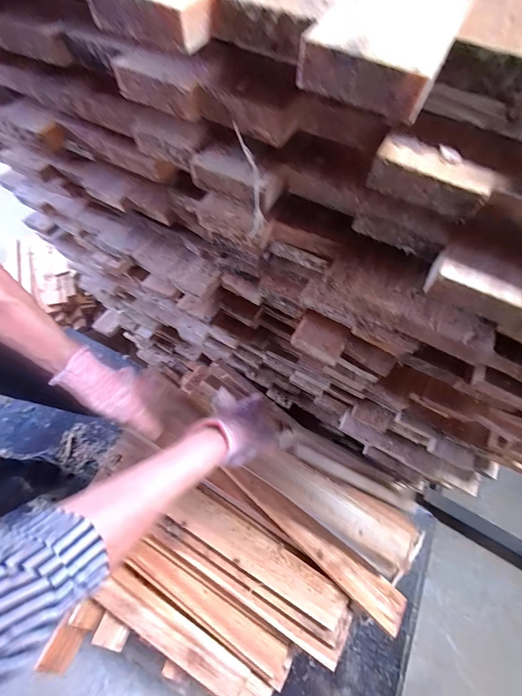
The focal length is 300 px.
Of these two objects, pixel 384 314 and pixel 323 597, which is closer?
pixel 384 314

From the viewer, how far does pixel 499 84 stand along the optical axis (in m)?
0.14

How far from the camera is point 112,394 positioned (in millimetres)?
362

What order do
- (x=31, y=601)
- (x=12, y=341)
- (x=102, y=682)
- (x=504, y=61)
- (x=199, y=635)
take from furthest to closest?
1. (x=102, y=682)
2. (x=199, y=635)
3. (x=12, y=341)
4. (x=31, y=601)
5. (x=504, y=61)

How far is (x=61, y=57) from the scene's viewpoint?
0.727 ft

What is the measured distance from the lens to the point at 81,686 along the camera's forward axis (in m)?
1.24

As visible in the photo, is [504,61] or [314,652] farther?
[314,652]

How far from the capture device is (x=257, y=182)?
0.20m

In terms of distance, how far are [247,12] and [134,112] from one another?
0.12 metres

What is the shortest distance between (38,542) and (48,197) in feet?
1.53

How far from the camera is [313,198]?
0.22m

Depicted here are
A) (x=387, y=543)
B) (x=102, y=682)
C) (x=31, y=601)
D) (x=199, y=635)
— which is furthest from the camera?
(x=102, y=682)

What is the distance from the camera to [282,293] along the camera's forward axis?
350mm

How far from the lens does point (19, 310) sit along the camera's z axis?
1.063 ft

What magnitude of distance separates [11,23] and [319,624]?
845 millimetres

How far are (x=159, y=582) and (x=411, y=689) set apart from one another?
1.36m

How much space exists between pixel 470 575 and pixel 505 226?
1814mm

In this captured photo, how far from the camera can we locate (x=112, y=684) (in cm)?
125.4

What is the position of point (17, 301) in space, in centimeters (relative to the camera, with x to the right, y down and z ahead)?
(-25.6, -5.1, 32.3)

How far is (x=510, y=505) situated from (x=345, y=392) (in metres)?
1.56

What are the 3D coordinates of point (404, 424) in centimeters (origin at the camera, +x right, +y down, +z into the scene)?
(24.2, 12.6, 49.8)

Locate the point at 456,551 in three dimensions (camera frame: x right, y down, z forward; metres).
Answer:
(0.924, 0.951, 1.411)

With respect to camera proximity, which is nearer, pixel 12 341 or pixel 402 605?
pixel 12 341
